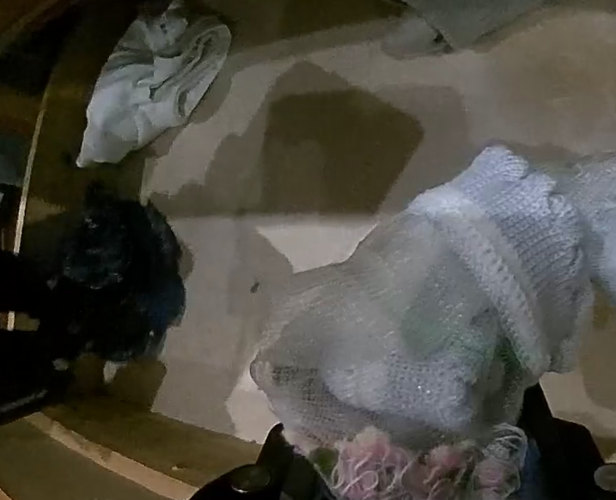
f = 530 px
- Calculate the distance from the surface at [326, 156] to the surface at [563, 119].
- About 109 mm
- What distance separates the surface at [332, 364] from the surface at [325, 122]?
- About 183 mm
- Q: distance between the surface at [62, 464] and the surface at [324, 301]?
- About 180 mm
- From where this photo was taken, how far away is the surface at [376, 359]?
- About 83 mm
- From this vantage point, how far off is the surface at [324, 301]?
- About 90 mm
